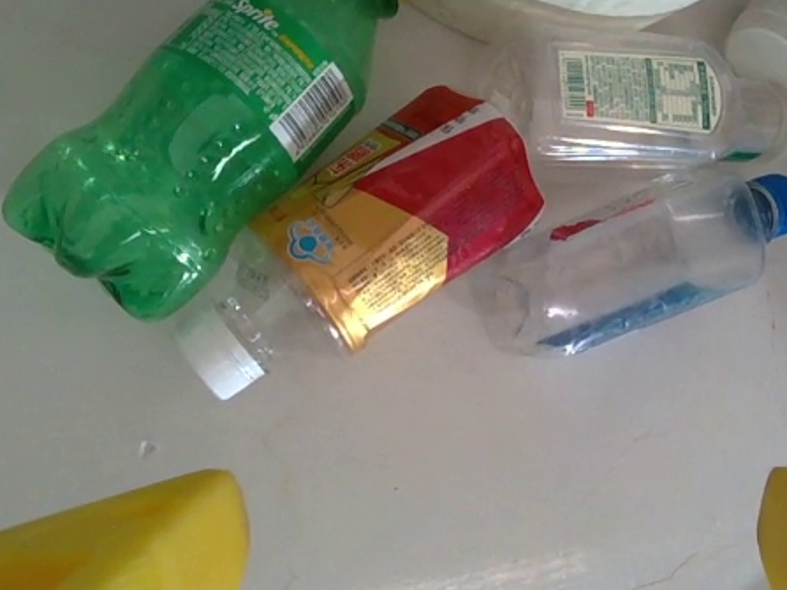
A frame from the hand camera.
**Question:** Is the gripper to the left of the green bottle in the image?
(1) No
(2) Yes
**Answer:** (1)

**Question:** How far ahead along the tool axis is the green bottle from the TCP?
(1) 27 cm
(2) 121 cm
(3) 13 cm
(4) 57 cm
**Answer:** (3)

